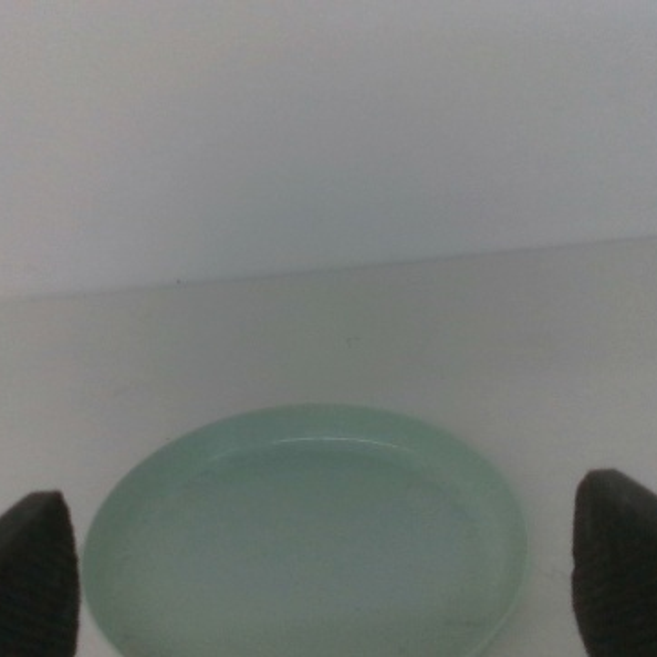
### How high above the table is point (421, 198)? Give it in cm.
about 5.6 cm

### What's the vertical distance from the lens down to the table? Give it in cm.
about 25.0 cm

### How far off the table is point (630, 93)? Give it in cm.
about 12.2 cm

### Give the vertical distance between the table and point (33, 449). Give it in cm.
about 0.0 cm

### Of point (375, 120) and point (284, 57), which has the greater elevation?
point (284, 57)

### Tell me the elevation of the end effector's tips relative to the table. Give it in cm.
about 17.2 cm

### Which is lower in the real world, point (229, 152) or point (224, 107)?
point (229, 152)

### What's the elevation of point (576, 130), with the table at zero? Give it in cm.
about 9.8 cm

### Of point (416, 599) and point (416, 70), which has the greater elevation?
point (416, 70)

